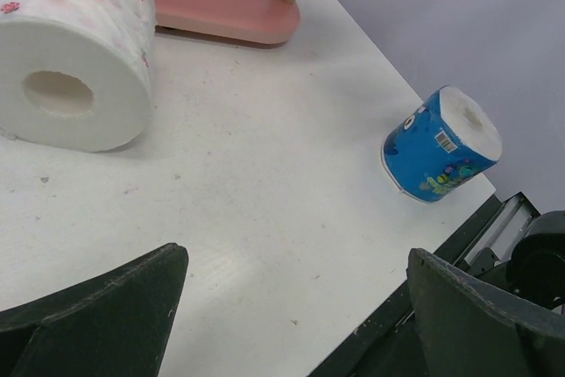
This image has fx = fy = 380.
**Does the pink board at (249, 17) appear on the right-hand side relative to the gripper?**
no

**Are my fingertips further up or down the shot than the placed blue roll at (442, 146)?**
down

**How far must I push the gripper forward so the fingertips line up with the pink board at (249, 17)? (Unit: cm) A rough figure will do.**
38 centimetres

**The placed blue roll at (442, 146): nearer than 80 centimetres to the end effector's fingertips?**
yes

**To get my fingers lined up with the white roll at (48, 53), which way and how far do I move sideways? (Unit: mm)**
left 146 millimetres

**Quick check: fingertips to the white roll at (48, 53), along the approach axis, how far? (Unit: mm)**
124 millimetres

